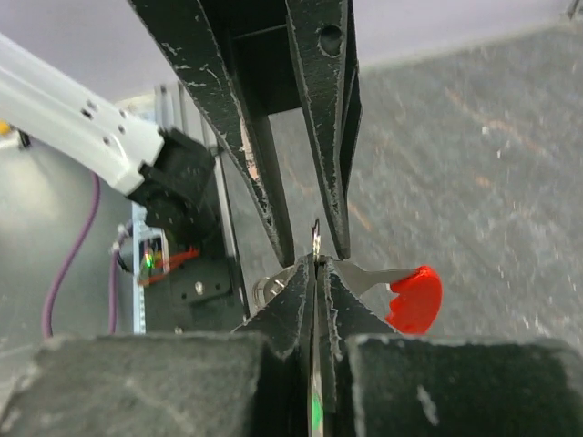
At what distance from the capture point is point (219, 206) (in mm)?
531

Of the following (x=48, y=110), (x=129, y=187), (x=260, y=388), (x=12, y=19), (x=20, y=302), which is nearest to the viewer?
(x=260, y=388)

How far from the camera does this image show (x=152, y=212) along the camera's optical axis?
16.18 inches

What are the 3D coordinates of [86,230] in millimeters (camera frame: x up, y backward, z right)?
(-16, -542, -271)

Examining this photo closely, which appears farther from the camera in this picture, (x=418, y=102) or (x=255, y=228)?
(x=418, y=102)

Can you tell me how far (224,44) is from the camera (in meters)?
0.13

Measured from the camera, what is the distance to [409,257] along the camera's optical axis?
18.14 inches

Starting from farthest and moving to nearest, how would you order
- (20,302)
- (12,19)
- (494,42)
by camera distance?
(494,42), (12,19), (20,302)

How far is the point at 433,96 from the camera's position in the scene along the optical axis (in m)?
0.60

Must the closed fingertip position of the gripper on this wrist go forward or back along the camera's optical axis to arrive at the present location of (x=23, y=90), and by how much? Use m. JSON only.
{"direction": "forward", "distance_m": 0.182}

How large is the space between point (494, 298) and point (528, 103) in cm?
33.1

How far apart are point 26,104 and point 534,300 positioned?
1.706 feet

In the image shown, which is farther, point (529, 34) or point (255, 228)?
point (529, 34)

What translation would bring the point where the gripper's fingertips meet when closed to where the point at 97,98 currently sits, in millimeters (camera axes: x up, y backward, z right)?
(125, -218, -183)

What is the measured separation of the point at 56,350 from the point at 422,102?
2.076ft

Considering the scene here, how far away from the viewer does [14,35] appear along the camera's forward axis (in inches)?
23.13

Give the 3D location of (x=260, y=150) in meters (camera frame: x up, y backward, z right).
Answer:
(0.024, -0.144, -0.011)

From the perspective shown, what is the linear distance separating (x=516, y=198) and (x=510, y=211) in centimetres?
2.5

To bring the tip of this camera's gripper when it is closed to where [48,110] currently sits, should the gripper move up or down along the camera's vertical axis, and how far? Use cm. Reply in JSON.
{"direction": "up", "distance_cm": 10.7}

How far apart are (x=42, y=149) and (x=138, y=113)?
152 mm

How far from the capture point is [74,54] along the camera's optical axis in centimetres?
62.6

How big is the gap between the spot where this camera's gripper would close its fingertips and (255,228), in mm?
368

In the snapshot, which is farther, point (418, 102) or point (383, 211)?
point (418, 102)

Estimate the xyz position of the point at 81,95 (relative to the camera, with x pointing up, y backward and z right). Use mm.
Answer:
(108, -358, -183)

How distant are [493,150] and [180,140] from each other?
16.19 inches

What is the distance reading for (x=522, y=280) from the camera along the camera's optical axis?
16.77 inches

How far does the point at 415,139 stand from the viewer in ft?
1.83
